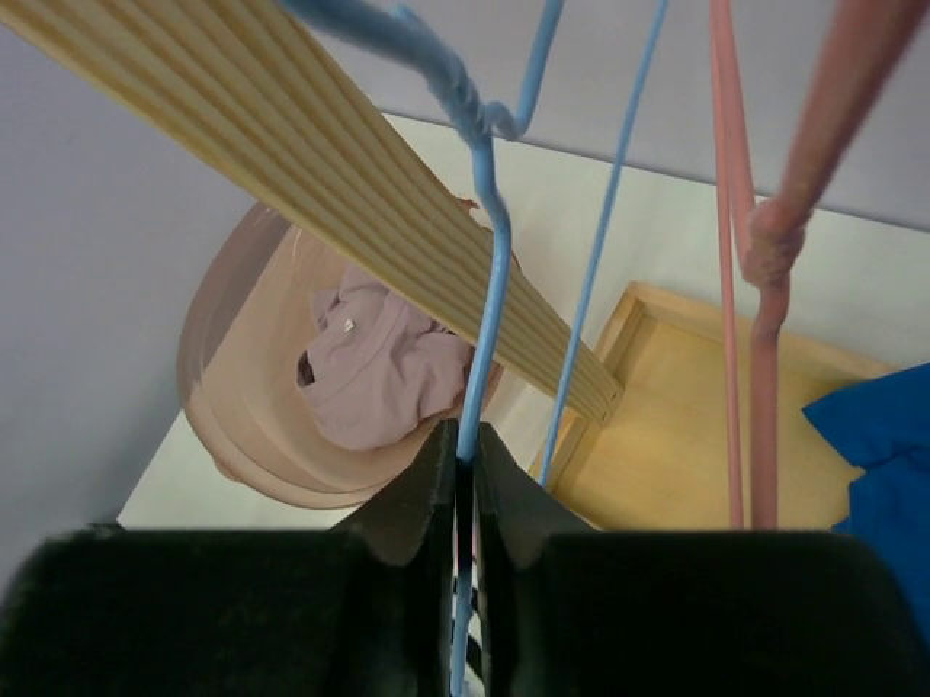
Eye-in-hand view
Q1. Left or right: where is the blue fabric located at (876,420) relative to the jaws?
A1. Right.

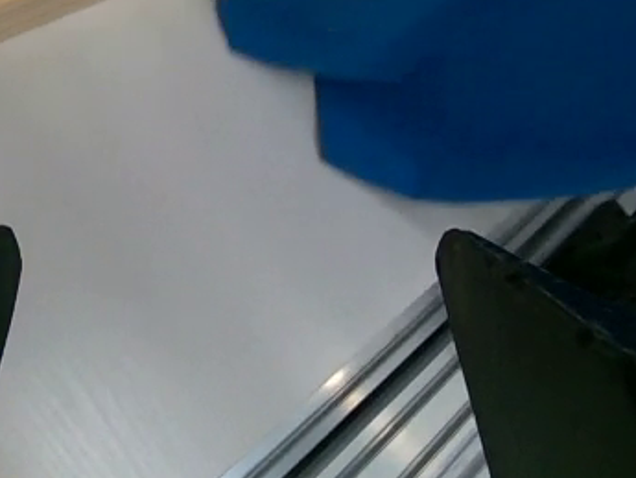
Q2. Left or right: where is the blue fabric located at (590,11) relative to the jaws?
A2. Right.

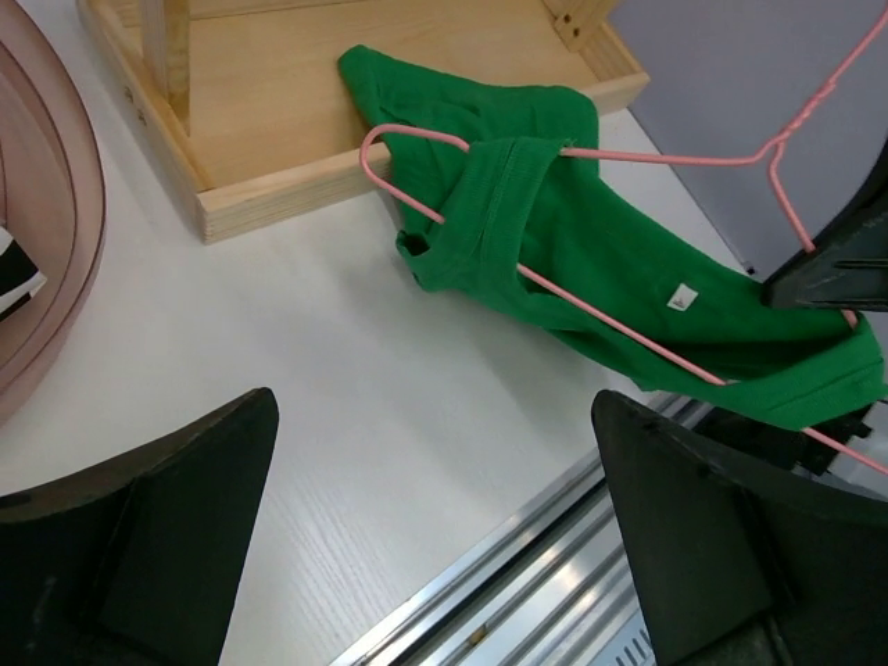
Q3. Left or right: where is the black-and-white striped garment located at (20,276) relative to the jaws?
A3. Left.

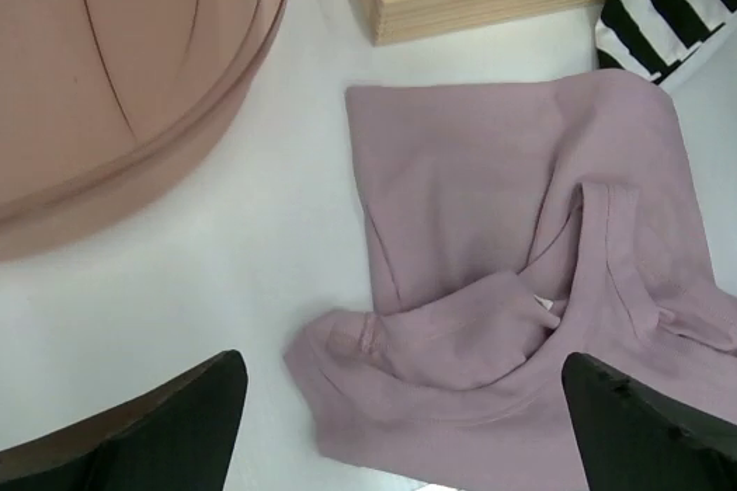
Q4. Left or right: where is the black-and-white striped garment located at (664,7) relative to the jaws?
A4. Right.

